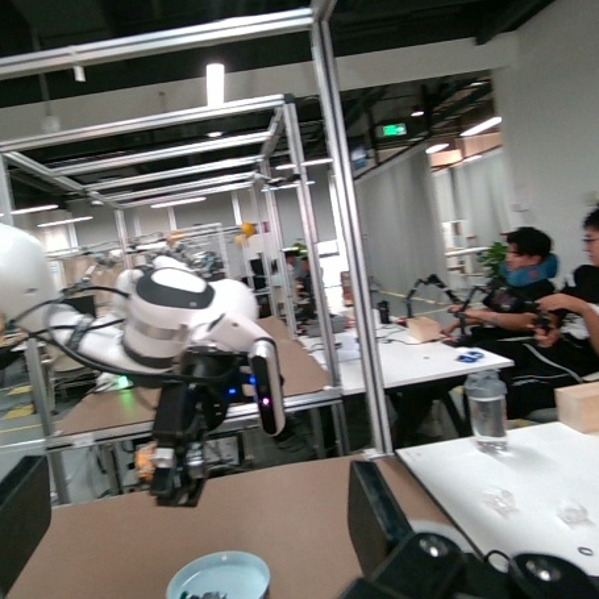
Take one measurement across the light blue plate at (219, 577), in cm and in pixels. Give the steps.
True size ≈ 17.6 cm
Edge pixels: (175, 574), (270, 574)
Size in pixels = 270 - 175 = 95 px
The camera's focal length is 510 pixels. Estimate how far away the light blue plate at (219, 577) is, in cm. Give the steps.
Depth = focal length · true size / size in pixels = 510 · 17.6 / 95 = 94.5 cm
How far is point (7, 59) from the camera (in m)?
1.269
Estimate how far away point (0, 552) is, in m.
0.117
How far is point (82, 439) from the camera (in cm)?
205.4
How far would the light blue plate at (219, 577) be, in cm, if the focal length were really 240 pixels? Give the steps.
Depth = focal length · true size / size in pixels = 240 · 17.6 / 95 = 44.5 cm
